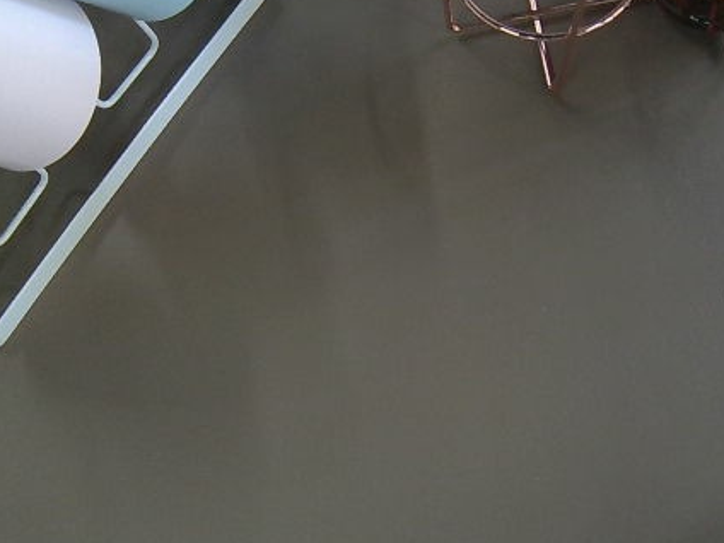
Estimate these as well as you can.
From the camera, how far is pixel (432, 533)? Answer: Approximately 13.8 in.
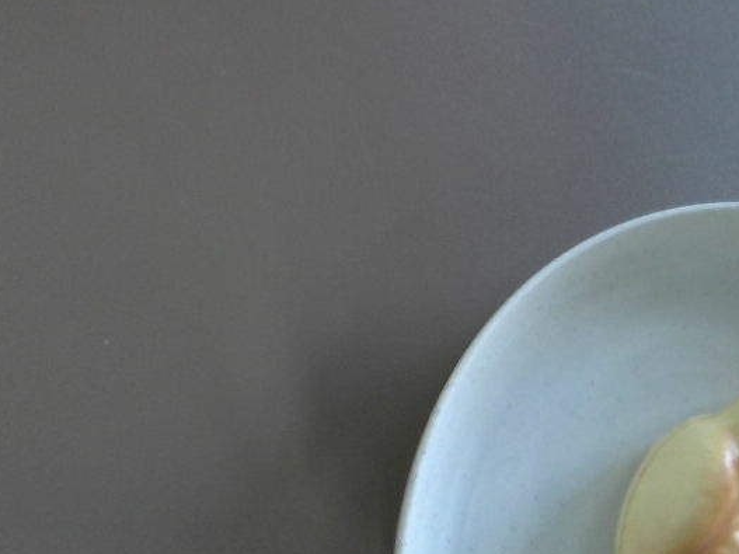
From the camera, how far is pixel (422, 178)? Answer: Approximately 7.3 in.
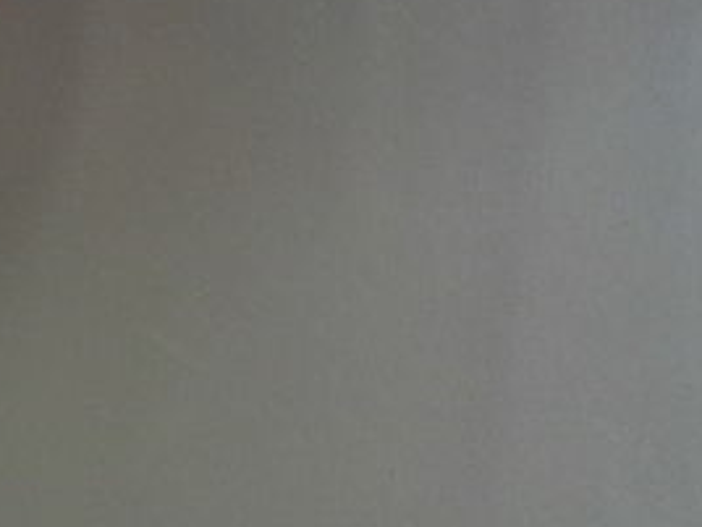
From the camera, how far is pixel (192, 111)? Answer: Approximately 14.3 in.
